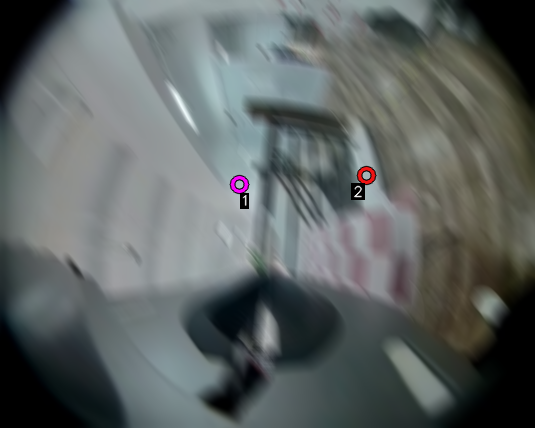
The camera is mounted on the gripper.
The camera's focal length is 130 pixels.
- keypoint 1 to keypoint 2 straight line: 10.9 ft
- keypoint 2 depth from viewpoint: 3.4 ft
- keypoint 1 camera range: 12.4 ft
